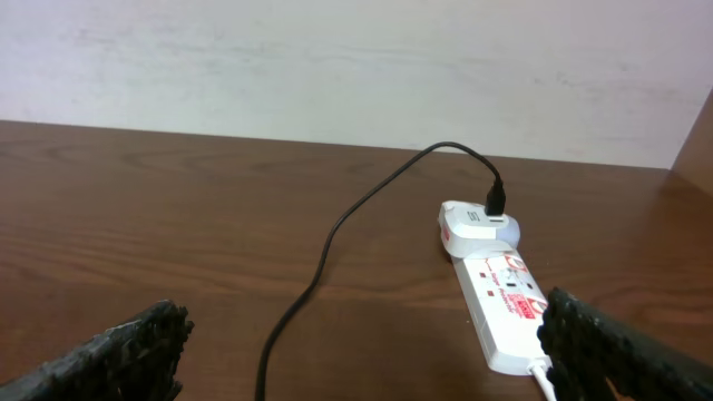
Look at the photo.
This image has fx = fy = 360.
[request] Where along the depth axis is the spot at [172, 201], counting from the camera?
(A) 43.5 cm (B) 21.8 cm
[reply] A
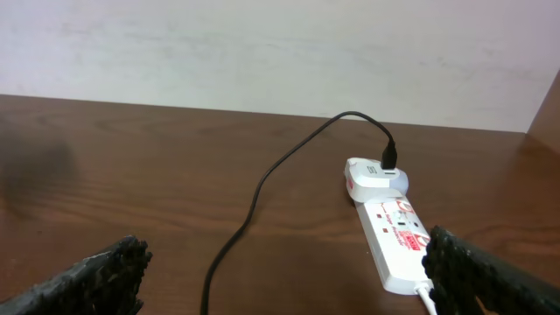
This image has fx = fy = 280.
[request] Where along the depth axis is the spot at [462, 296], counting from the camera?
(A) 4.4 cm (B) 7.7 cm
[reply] B
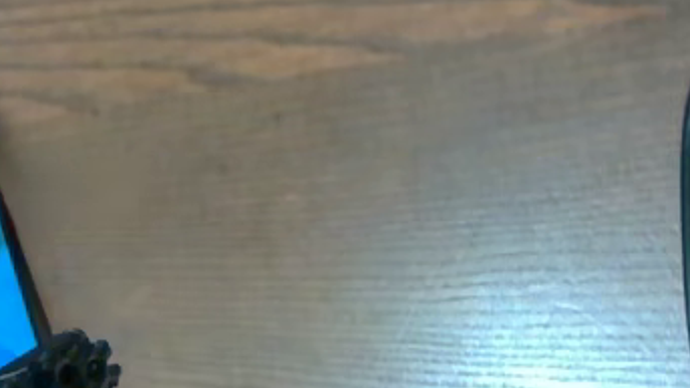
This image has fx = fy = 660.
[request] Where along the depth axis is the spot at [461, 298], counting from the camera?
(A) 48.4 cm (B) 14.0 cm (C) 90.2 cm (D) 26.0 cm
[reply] D
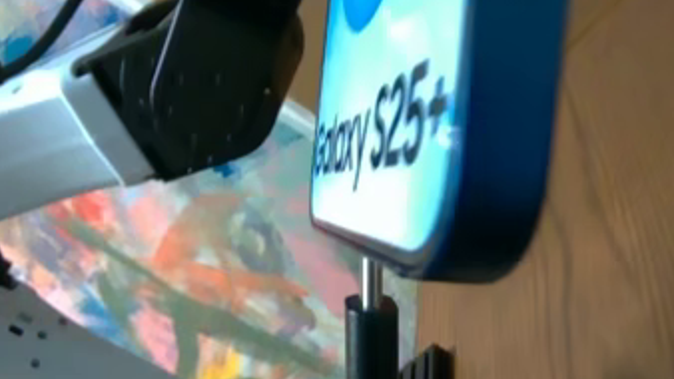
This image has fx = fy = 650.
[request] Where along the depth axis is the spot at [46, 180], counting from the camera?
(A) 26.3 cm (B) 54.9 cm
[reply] A
